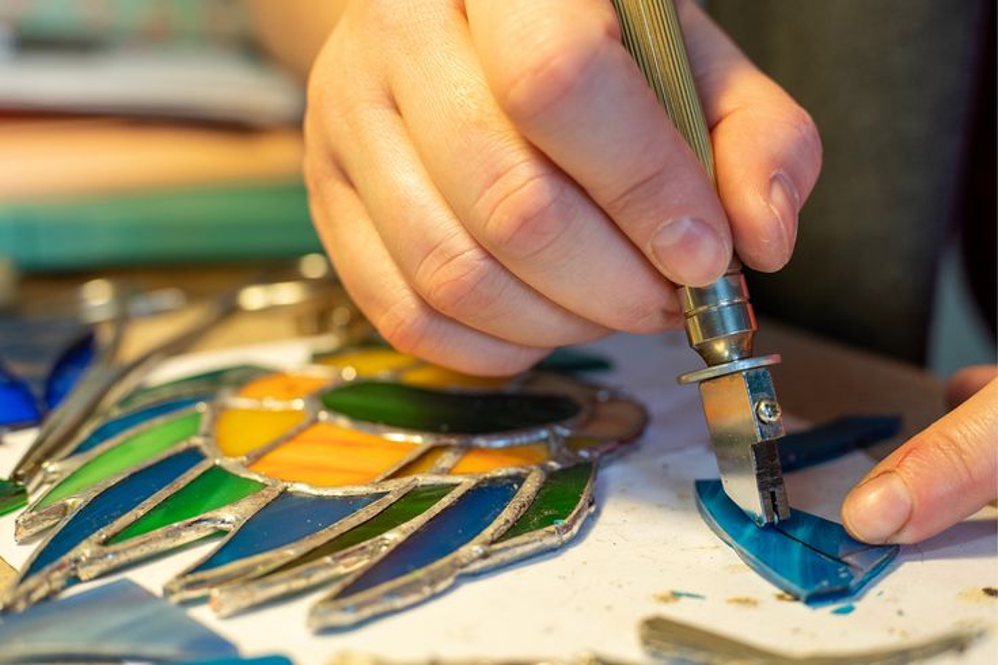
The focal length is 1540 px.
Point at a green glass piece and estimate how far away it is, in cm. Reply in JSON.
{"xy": [447, 409], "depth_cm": 27.7}
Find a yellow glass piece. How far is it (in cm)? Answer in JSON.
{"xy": [331, 456], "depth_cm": 25.8}
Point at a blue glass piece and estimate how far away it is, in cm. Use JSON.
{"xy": [795, 548], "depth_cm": 22.8}
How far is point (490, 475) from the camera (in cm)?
24.9
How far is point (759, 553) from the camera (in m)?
0.228
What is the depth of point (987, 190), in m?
0.350
